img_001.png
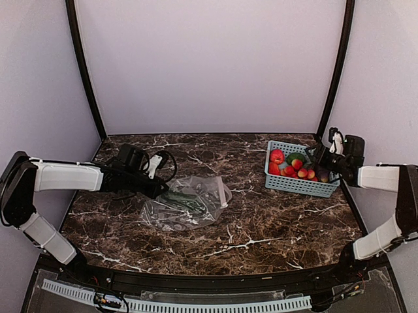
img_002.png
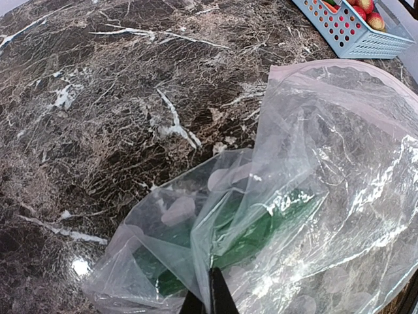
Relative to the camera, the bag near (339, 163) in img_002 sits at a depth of 22.1 centimeters.
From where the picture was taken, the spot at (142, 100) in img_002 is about 20.0 centimeters away.
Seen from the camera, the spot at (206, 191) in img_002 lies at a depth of 17.7 centimeters.
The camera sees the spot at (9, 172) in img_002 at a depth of 15.1 centimeters.
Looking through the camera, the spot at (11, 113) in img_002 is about 16.7 centimeters away.
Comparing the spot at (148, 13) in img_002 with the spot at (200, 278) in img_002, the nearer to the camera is the spot at (200, 278) in img_002.
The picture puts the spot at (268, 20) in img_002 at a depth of 28.6 centimeters.
